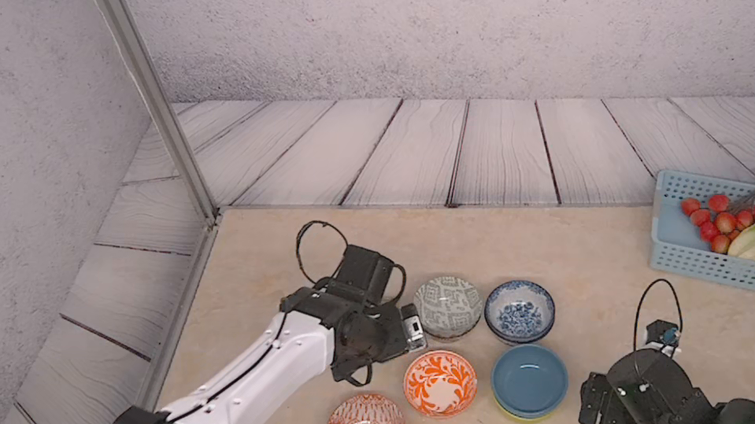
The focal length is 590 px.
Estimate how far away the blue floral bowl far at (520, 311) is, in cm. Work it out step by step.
Real size: about 12.2 cm
Endpoints: (485, 311), (556, 311)
Apparent size = 556 - 485 = 71 px
Depth = focal length * real size / apparent size = 590 * 12.2 / 71 = 101.4 cm
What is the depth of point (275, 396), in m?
0.538
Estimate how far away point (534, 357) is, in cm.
93.2
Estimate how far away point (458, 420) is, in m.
0.935
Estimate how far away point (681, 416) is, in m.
0.582
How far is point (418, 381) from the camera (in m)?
0.948
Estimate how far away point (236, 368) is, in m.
0.531
